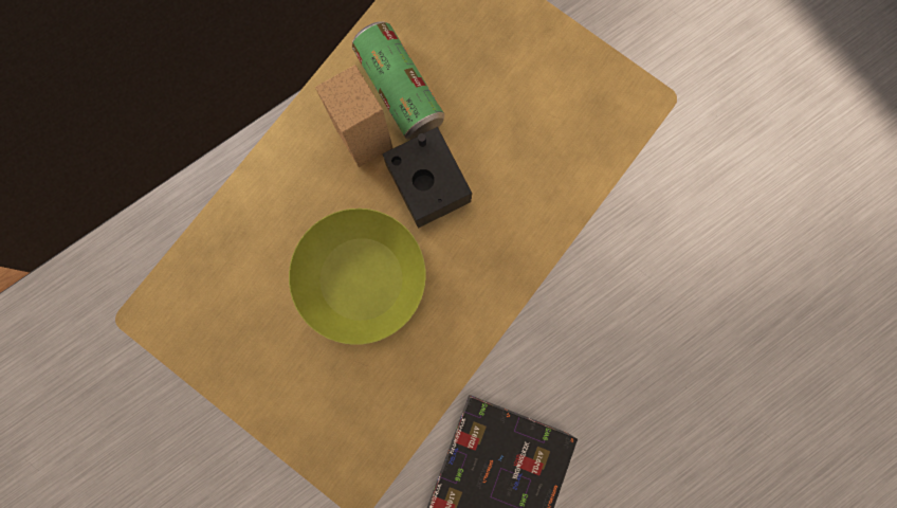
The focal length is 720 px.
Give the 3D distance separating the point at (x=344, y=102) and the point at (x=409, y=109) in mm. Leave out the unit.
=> 105
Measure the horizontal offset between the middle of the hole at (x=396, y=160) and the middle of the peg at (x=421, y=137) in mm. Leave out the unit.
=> 35
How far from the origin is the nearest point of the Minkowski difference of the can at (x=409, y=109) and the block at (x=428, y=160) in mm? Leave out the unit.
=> 8
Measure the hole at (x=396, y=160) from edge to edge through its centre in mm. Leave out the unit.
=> 11
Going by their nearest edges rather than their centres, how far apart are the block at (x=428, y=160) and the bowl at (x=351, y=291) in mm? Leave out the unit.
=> 13
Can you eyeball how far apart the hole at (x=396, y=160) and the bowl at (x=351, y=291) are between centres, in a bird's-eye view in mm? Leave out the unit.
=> 135
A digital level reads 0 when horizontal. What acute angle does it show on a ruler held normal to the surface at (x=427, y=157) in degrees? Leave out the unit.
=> 90
